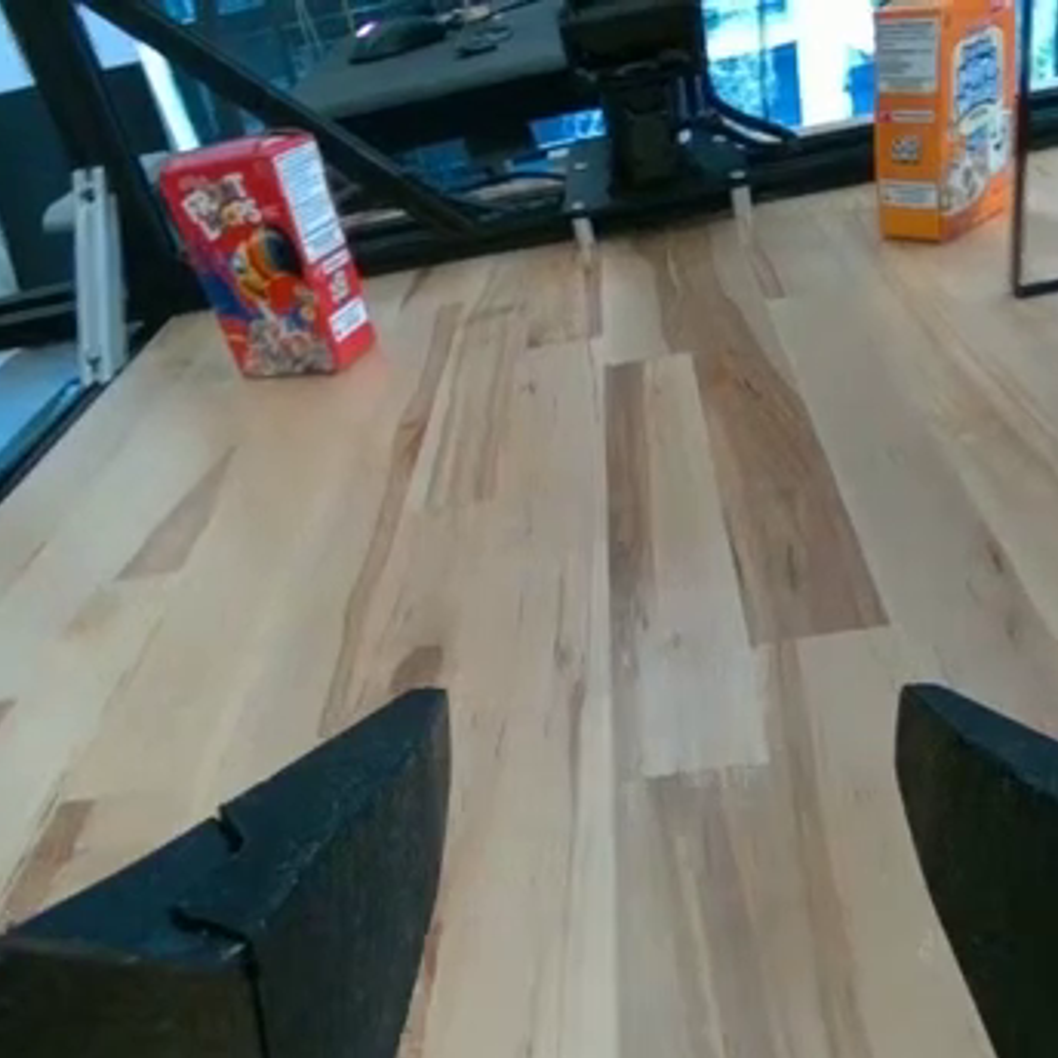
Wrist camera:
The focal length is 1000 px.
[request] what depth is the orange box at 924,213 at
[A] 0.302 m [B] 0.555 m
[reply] B
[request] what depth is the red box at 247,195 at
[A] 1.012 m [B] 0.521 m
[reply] B
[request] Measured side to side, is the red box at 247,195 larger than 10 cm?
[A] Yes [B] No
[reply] B
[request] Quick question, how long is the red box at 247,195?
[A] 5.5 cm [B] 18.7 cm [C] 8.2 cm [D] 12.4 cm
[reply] D
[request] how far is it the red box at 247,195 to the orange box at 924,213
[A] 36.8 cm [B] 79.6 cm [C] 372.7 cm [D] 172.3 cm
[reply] A
